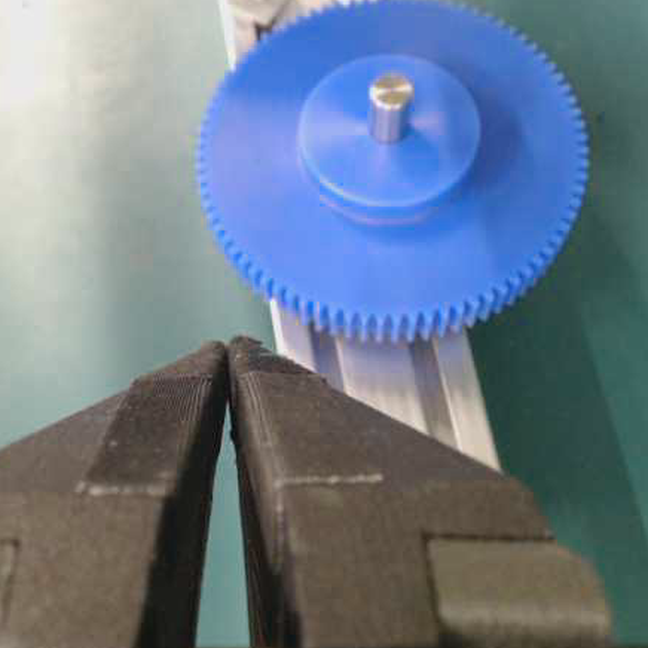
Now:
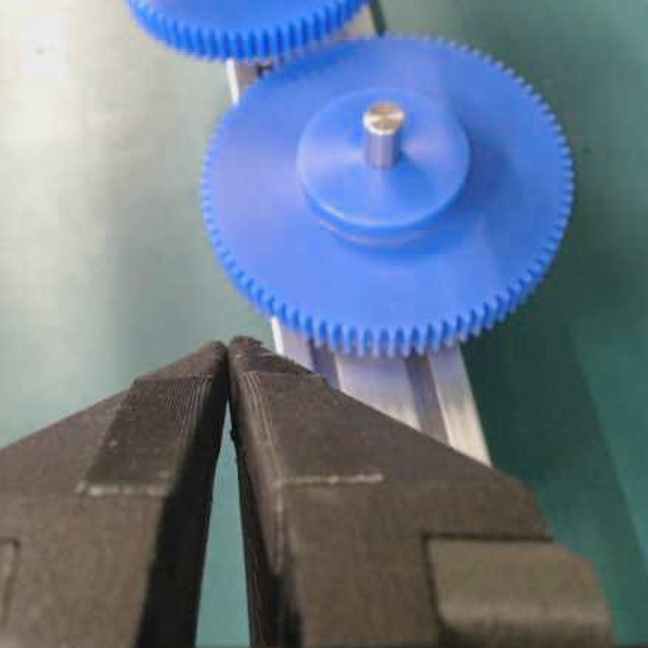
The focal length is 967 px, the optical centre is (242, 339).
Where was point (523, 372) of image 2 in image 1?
[530, 354]
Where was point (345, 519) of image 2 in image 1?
on the gripper
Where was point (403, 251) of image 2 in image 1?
[409, 232]
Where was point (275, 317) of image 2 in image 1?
[274, 299]
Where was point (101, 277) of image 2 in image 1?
[92, 248]
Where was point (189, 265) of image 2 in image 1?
[183, 237]
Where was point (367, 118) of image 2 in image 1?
[374, 90]
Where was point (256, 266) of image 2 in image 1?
[255, 246]
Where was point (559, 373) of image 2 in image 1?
[567, 356]
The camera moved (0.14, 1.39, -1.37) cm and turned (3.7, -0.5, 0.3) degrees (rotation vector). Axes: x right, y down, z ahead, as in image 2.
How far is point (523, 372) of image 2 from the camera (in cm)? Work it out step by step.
Match in image 1: (530, 354)
Lens distortion: small
With the camera's turn undone = (530, 354) rotated by (-3.7, 0.5, -0.3) degrees = (540, 415)
Disparity in y = 415 - 372 = 43 px
Pixels from centre = 415 - 339 = 76 px
Depth = (focal length * move down - pixels from centre * move ahead) / disparity = (967 * 1.39 - 76 * (-1.37)) / 43 = (1344.13 - (-104.12)) / 43 = 1448.25 / 43 = 33.7 cm
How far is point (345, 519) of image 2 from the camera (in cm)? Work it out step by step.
Match in image 1: it moves with the camera, so can't triangulate
Estimated depth ≈ 7.9 cm
